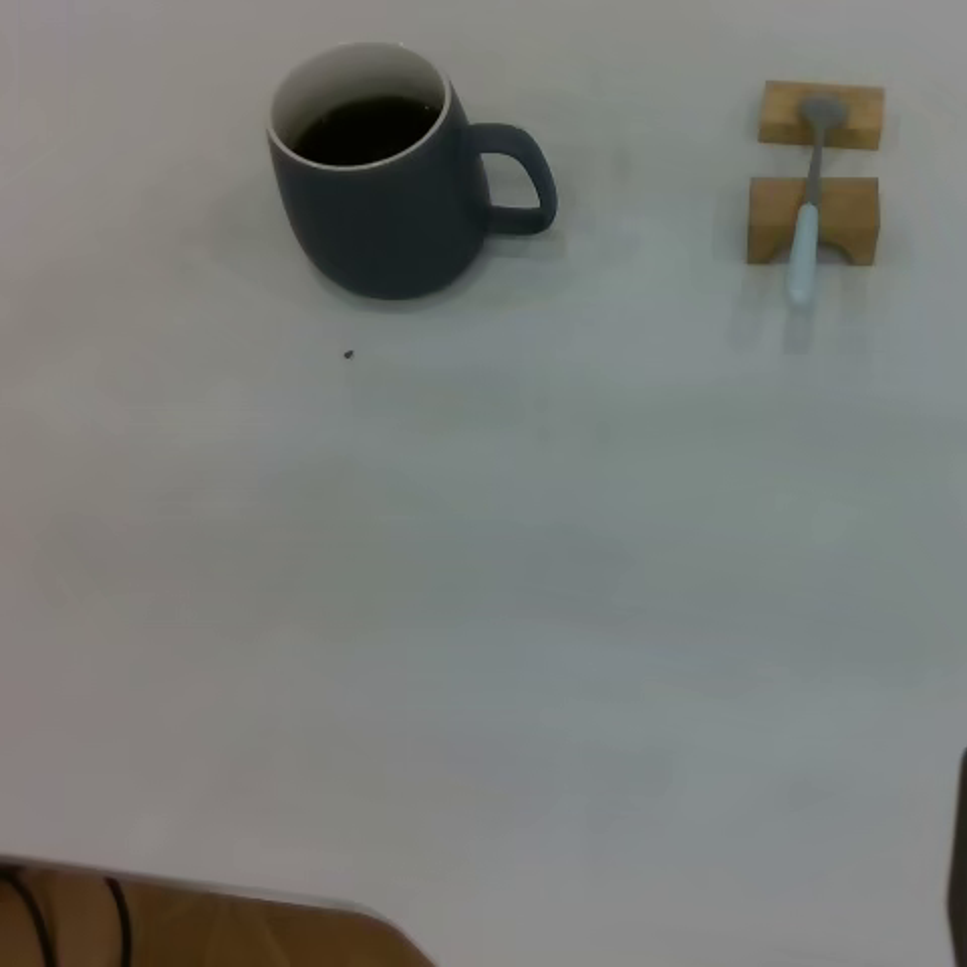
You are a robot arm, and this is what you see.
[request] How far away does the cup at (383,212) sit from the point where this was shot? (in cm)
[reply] Roughly 53.1cm.
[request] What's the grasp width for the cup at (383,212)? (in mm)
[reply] Roughly 93mm.
